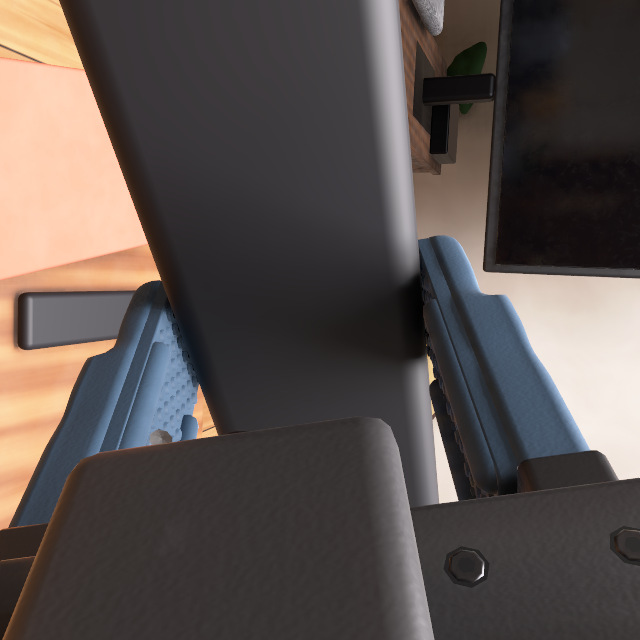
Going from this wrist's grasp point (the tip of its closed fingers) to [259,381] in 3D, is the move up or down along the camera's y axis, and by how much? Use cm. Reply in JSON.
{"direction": "down", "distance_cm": 1.9}

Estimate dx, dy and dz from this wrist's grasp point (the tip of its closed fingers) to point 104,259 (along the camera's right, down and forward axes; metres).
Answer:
(-0.257, -0.069, 0.575)

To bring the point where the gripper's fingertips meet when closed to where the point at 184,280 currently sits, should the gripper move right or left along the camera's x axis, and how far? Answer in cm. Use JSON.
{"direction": "left", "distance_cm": 2.5}

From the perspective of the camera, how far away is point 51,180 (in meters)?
0.610

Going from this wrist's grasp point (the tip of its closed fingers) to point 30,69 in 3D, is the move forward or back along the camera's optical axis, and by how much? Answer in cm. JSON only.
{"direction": "forward", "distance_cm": 41.9}

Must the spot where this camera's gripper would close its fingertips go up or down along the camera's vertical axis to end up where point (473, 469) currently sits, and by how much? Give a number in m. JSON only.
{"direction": "down", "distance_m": 0.027}

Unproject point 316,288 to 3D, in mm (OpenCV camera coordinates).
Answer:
(-1, -7, 135)

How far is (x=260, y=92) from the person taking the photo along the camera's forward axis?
0.363 feet

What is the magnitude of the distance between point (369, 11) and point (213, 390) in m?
0.093

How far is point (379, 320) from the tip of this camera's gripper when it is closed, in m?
0.026

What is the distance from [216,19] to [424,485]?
0.131 meters

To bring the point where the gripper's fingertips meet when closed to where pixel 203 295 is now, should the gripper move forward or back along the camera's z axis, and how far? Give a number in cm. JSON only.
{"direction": "back", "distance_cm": 2.3}

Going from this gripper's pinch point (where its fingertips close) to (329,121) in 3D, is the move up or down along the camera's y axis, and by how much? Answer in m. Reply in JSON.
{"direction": "up", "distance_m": 0.033}

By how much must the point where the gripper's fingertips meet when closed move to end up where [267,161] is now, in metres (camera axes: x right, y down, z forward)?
(-0.006, -0.027, -0.040)

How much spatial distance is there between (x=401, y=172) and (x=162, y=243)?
0.052 meters

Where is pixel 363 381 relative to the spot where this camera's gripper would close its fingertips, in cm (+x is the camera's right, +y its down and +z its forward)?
(1.5, 2.0, -0.8)

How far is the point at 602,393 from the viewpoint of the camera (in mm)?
3026

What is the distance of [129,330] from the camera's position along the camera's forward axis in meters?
0.134

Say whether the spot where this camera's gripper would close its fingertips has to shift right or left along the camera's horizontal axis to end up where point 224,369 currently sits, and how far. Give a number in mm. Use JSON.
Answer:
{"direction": "left", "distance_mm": 19}

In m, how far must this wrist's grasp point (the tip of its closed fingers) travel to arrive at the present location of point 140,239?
0.635
